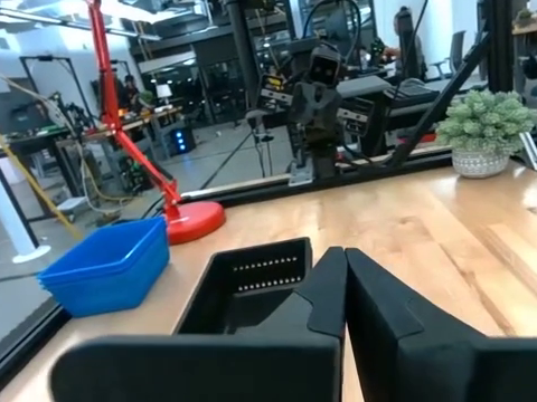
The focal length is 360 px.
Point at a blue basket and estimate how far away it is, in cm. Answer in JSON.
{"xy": [99, 280], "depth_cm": 43.2}
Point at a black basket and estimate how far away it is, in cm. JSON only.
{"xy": [253, 275], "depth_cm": 40.3}
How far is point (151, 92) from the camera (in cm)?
427.1
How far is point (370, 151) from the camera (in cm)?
104.3
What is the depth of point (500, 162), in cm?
60.6
